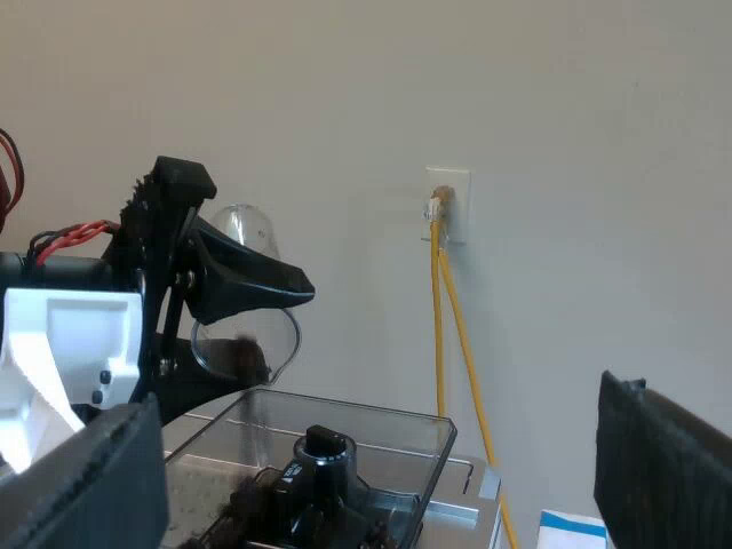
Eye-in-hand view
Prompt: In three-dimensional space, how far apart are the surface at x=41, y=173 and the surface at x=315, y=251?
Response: 0.56 meters.

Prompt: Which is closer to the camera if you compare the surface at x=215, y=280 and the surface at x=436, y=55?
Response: The surface at x=215, y=280.

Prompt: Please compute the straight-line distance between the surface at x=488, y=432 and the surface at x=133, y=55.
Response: 0.89 meters.

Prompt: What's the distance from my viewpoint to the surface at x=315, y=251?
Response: 1.21 meters.

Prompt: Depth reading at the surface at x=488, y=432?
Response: 1.21 meters.

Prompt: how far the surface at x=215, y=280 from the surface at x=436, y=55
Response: 0.84 meters.

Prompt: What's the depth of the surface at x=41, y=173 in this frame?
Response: 1.33 meters.

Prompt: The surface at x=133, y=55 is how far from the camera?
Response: 1.20 meters.

